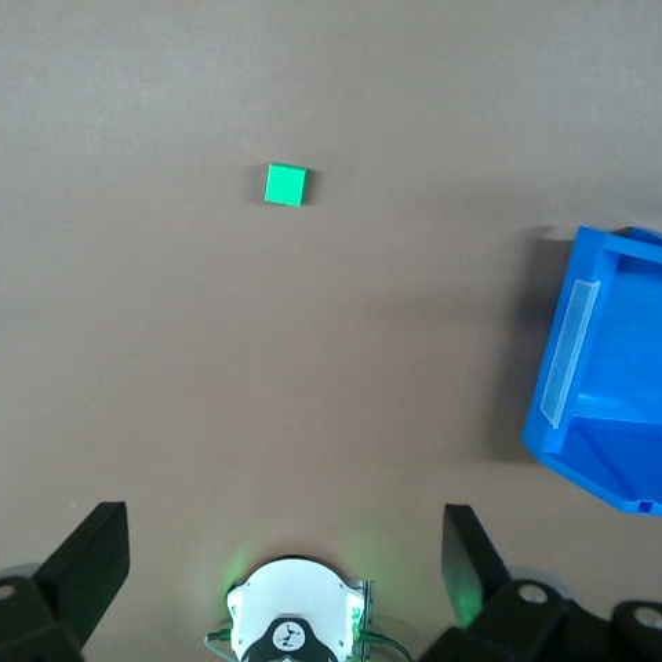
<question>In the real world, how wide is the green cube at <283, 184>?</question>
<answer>1.5 inches</answer>
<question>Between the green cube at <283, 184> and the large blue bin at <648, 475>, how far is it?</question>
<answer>18.4 inches</answer>
